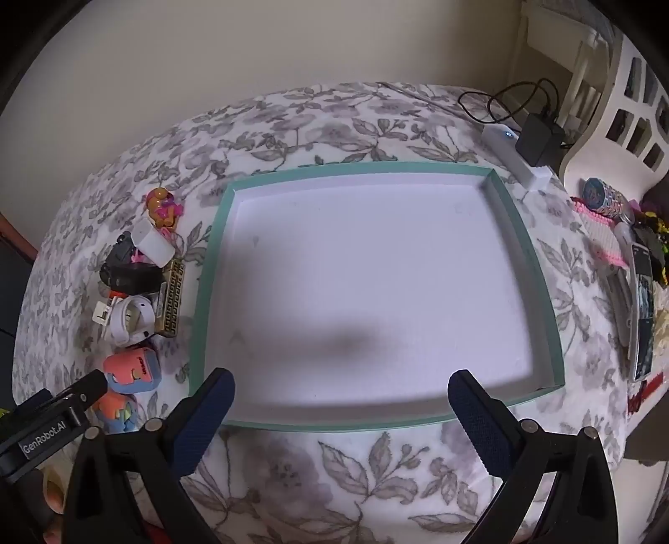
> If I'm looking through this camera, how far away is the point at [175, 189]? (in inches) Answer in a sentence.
In camera coordinates, the point at [175, 189] has a depth of 11.9 inches.
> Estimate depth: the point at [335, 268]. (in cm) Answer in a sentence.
Measured from the camera, the point at [335, 268] is 22.4 centimetres away.
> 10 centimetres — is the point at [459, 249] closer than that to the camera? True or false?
False.
